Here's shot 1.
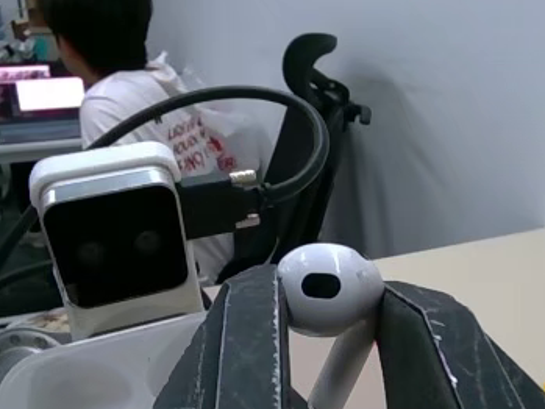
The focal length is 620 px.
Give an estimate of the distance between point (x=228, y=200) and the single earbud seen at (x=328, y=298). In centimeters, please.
approx. 11.7 cm
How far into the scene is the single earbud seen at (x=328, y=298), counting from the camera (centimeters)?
approx. 9.5 cm
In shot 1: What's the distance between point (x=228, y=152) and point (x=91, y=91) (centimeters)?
approx. 30.5 cm
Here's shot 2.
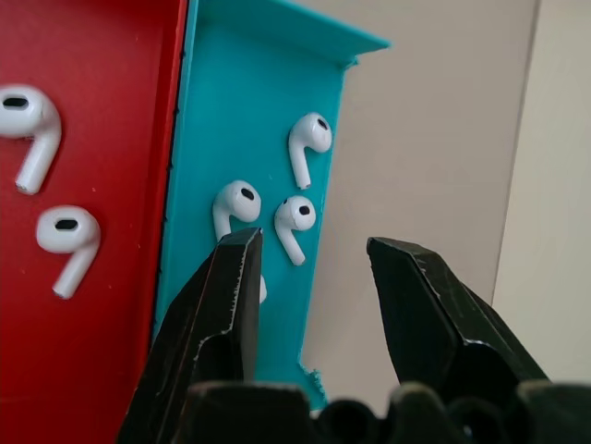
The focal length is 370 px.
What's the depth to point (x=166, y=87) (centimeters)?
approx. 11.9 cm
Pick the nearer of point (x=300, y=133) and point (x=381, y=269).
point (x=381, y=269)
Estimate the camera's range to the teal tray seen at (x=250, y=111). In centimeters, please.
approx. 15.6 cm
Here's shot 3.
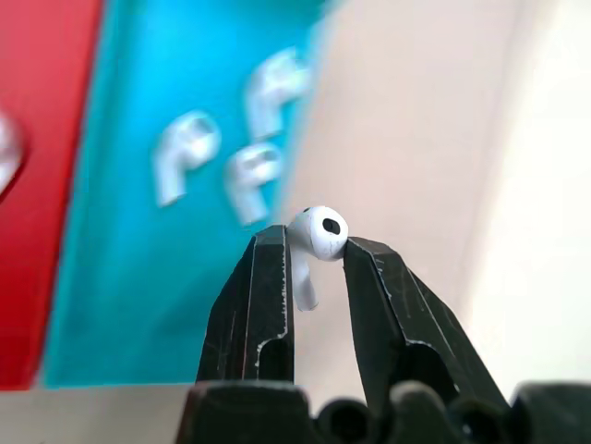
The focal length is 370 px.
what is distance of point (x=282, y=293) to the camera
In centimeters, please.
approx. 6.8 cm
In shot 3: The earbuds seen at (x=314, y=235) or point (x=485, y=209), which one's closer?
the earbuds seen at (x=314, y=235)
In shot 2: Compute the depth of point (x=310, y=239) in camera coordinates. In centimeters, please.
approx. 17.6 cm
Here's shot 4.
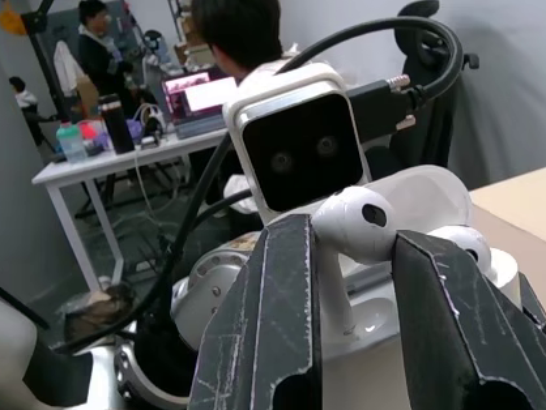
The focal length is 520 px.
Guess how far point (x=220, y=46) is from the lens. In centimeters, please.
approx. 119.3 cm
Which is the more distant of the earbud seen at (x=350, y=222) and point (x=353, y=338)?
point (x=353, y=338)
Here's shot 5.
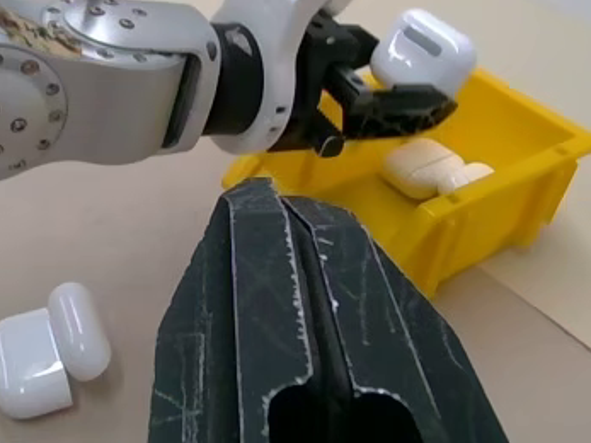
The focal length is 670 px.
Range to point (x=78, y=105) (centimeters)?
approx. 23.0 cm
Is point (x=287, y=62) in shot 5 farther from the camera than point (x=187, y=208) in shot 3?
yes
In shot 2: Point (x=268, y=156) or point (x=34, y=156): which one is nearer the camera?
point (x=34, y=156)
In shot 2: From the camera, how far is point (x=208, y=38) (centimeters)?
approx. 14.1 cm
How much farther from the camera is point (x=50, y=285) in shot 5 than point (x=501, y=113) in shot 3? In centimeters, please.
13.0 cm
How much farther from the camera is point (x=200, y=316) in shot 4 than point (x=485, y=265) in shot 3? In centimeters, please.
6.8 cm
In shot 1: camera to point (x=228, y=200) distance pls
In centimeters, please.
approx. 20.9 cm
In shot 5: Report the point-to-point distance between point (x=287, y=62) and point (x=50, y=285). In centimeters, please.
approx. 16.6 cm
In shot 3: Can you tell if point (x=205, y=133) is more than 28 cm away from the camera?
no
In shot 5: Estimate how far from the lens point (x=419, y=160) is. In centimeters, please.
approx. 41.5 cm
